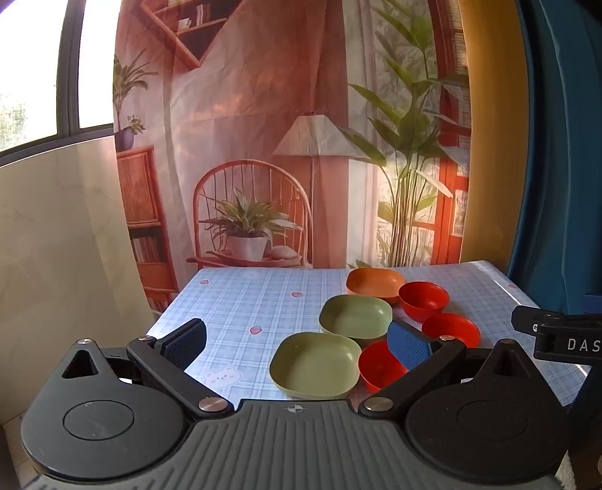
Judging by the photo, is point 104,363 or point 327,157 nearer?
point 104,363

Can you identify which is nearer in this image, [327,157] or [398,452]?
[398,452]

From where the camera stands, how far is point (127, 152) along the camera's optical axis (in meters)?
0.836

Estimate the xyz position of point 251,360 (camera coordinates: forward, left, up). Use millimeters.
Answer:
(473, 80, -191)

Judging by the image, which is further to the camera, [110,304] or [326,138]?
[110,304]

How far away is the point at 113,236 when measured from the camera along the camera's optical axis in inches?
40.74

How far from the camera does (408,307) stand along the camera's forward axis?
521mm

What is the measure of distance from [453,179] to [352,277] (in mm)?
426

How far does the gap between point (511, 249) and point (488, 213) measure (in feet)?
0.583

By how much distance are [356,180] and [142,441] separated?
80.0 cm

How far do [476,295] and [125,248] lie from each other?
1315mm

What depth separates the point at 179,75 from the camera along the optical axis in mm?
709

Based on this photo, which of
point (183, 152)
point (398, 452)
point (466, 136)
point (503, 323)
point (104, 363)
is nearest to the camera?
point (398, 452)

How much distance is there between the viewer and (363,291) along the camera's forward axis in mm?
664

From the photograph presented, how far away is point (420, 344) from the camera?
104mm

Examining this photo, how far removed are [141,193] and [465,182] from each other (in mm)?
1076

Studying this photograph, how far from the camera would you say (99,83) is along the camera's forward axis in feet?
2.921

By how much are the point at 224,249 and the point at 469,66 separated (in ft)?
3.237

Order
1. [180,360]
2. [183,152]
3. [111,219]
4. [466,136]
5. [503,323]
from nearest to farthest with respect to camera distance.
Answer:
[180,360] < [503,323] < [466,136] < [183,152] < [111,219]

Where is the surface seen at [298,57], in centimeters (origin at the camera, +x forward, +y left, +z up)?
(65.1, -0.7, 54.4)

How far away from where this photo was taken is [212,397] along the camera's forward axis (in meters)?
0.063

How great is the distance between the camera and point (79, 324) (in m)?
0.923

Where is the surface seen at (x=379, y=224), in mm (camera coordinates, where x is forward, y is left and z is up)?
(818, -250, 83)
